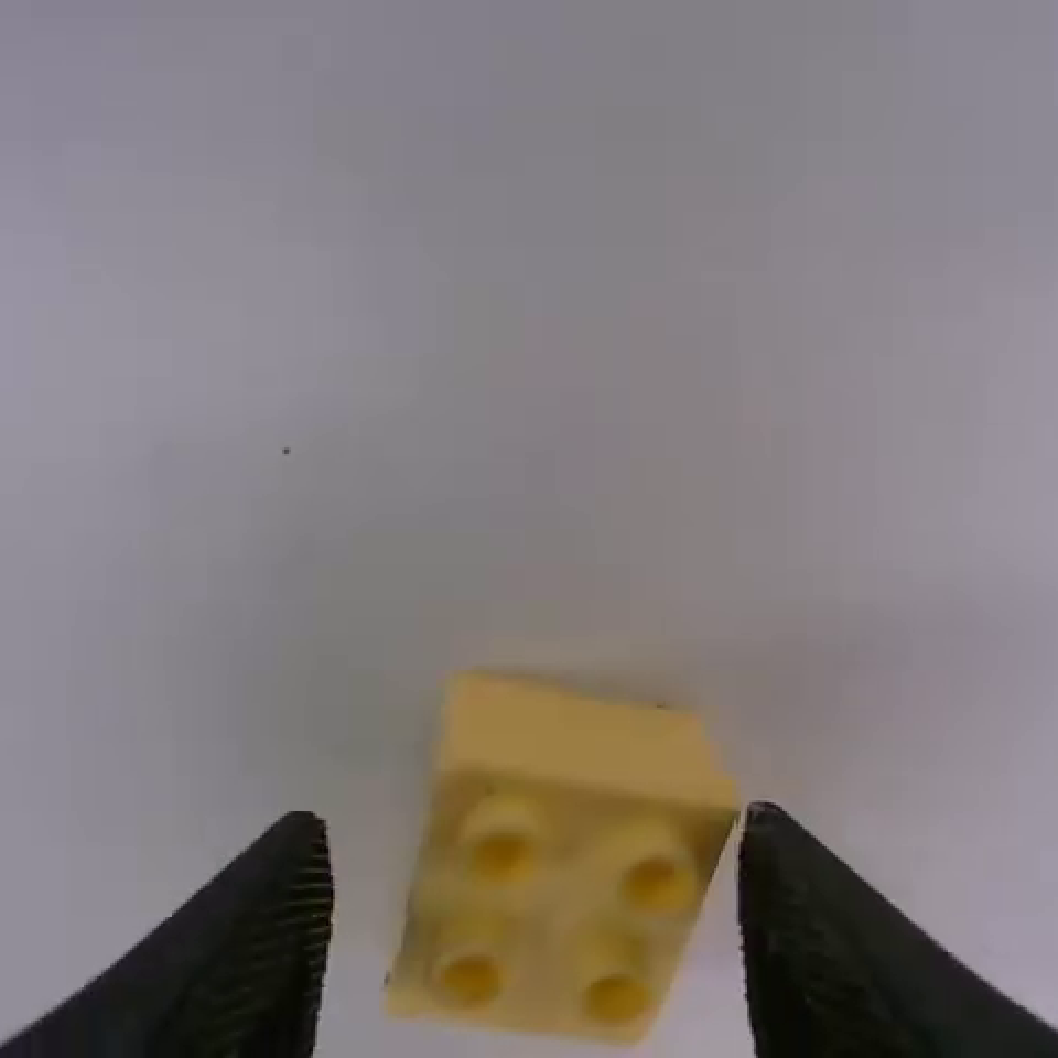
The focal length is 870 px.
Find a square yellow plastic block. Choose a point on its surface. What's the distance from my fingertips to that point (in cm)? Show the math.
Where the fingertips would meet: pixel (533, 856), depth ≈ 9.5 cm
Square yellow plastic block: pixel (580, 821), depth ≈ 8.5 cm
Forward = object depth - fingertip depth = 8.5 - 9.5 = -1.0 cm
Right of the fingertips ≈ 0.5 cm
Down from the fingertips ≈ -0.7 cm
Straight-line distance = sqrt(forward^2 + right^2 + down^2) = sqrt((-1.0)^2 + 0.5^2 + (-0.7)^2) = 1.3 cm
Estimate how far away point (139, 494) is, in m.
0.094
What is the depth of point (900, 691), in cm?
10.6
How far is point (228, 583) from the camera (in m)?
0.099
